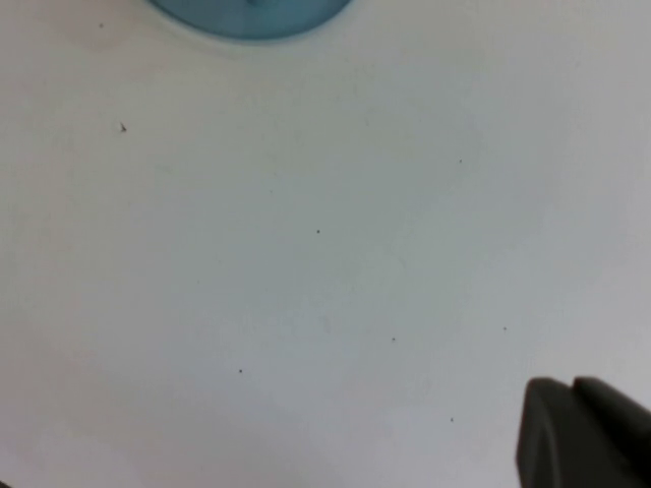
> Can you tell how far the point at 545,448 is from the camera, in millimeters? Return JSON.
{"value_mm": 102}
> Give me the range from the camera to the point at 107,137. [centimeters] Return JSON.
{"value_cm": 39}
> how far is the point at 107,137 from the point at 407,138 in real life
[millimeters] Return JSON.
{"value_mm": 199}
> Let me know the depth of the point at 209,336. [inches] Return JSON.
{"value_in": 15}
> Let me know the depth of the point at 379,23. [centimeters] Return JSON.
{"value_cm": 45}
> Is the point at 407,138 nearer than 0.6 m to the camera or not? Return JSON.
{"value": true}
